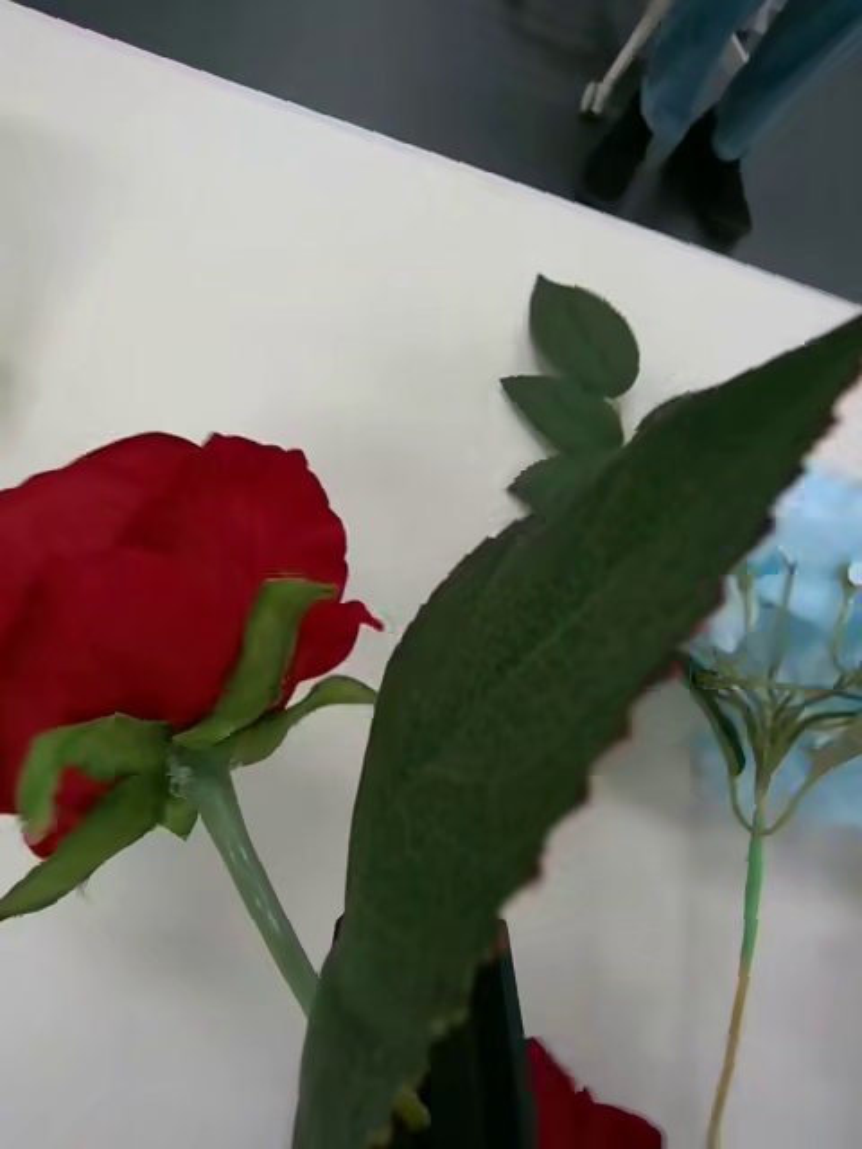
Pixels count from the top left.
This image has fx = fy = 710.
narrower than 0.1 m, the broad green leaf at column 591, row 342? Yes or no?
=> yes
